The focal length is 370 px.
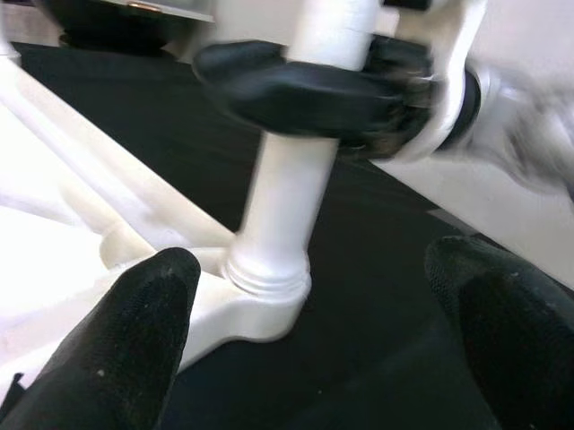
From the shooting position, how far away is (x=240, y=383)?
219 mm

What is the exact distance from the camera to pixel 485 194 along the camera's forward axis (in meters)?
0.491

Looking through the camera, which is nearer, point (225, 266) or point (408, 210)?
point (225, 266)

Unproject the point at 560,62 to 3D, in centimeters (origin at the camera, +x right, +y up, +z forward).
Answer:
(30.6, 17.2, 40.9)

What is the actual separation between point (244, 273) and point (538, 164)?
0.632ft

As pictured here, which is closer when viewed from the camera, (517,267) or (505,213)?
(517,267)

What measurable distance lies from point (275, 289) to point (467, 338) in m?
0.168

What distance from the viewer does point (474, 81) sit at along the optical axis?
205mm

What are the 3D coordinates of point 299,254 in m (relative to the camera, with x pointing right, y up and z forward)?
(0.006, -0.027, 0.239)

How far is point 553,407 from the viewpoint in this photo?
0.060 m

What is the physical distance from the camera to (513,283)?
0.071 meters

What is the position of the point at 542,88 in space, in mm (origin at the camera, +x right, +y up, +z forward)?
(152, 76, 218)

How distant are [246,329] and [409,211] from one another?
0.339 meters

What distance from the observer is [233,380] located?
0.220 meters

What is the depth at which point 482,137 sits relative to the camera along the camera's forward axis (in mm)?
229

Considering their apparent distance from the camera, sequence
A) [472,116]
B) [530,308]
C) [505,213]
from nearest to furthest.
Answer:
[530,308]
[472,116]
[505,213]

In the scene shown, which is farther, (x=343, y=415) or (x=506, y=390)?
(x=343, y=415)

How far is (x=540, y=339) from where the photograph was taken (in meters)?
0.063

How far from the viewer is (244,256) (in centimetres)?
23.7

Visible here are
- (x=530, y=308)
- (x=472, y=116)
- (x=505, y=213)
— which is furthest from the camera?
(x=505, y=213)

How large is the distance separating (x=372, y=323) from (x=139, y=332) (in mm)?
254

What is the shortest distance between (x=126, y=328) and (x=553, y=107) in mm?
243

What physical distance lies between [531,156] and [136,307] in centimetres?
23.5
